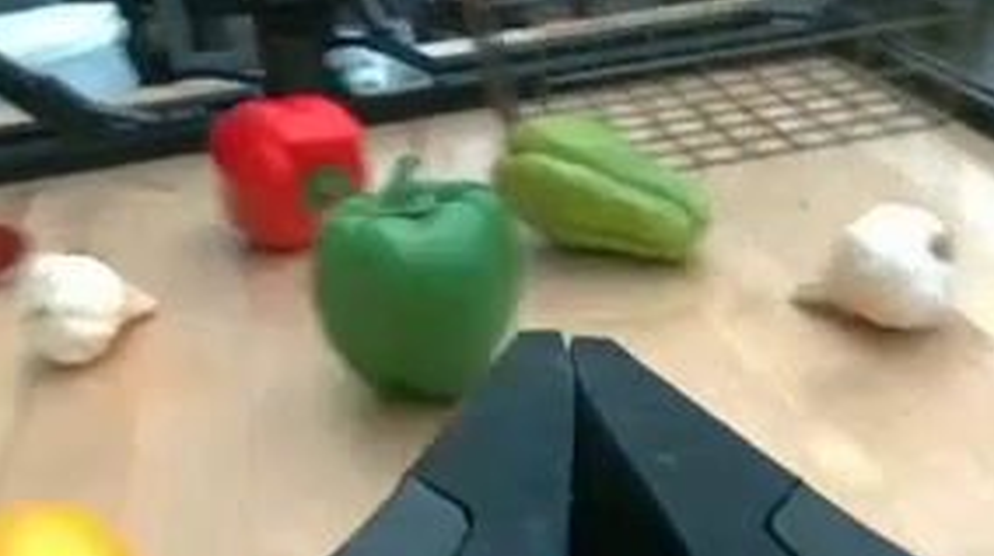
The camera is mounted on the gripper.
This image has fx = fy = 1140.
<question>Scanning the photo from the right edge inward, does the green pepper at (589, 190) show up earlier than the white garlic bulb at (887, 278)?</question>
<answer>no</answer>
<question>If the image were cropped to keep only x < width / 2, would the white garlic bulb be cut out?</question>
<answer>yes</answer>
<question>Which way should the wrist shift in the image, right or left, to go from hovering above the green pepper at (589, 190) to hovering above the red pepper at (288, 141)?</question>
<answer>left</answer>
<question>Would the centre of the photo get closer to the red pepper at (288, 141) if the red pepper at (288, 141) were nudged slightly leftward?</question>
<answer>no</answer>
